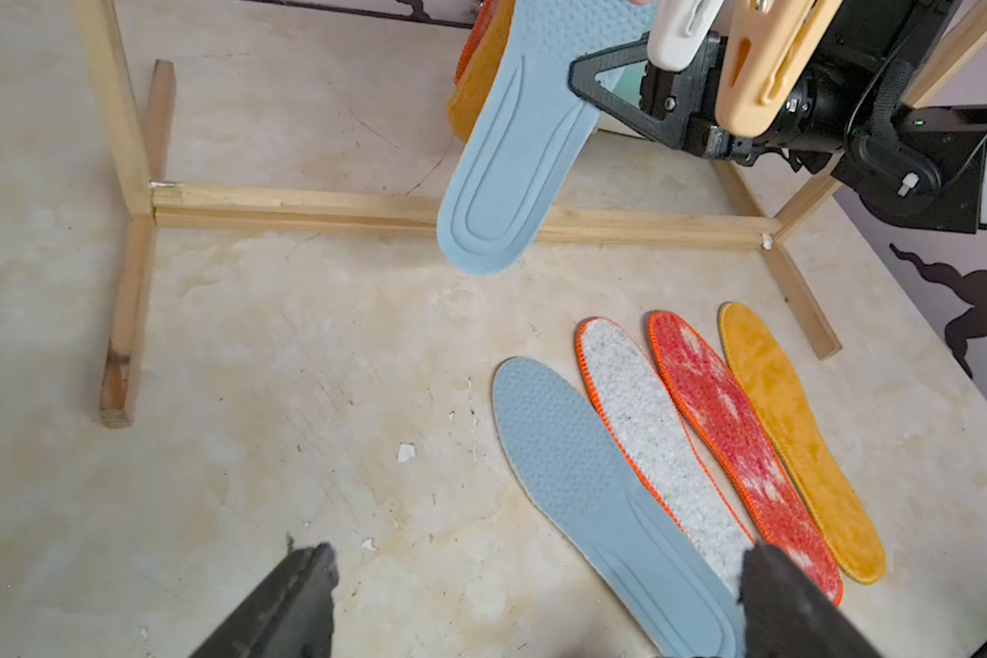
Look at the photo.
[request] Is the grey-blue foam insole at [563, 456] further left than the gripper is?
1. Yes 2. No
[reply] 2
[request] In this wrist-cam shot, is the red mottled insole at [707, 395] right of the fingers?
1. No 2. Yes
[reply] 2
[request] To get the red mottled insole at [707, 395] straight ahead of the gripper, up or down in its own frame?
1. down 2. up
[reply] 1
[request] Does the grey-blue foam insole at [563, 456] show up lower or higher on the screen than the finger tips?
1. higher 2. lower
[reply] 1
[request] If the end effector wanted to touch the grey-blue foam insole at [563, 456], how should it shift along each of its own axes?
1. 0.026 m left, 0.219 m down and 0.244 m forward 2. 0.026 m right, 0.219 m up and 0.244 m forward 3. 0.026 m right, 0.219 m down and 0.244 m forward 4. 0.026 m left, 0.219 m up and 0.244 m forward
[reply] 3
